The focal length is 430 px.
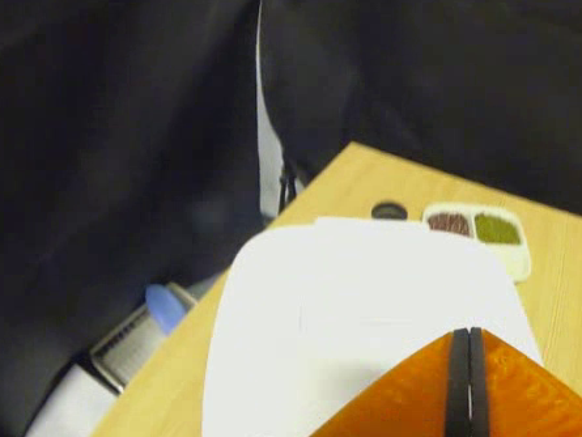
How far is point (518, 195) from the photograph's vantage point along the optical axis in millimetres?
687

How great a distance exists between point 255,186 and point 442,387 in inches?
46.71

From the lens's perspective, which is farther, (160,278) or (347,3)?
(160,278)

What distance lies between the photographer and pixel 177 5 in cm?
69.0

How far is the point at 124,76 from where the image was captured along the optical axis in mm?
689

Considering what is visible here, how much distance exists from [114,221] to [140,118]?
23.9 cm

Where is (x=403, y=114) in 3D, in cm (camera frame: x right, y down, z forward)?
(21.4, -23.1, 76.9)

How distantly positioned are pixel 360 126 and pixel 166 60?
44.3 centimetres

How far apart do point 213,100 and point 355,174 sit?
0.415 meters

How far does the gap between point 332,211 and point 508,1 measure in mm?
474

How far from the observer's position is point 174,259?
1099mm

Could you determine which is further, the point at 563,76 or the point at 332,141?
the point at 332,141

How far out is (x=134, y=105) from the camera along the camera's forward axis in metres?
0.745

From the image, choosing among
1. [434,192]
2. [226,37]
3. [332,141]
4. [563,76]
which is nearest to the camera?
[563,76]

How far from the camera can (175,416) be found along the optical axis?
0.430 metres

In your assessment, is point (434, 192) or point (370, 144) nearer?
point (434, 192)

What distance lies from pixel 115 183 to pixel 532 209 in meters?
0.790

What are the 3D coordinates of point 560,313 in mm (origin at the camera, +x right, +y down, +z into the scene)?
(335, 155, 451)

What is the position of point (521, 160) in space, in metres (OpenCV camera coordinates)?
(0.398, -0.113, 0.640)

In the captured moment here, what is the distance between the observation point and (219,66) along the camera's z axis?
34.79 inches

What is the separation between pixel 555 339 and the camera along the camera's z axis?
0.422 m

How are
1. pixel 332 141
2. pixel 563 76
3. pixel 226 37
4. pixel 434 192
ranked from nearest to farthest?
pixel 563 76, pixel 434 192, pixel 226 37, pixel 332 141

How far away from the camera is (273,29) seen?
88.5 centimetres
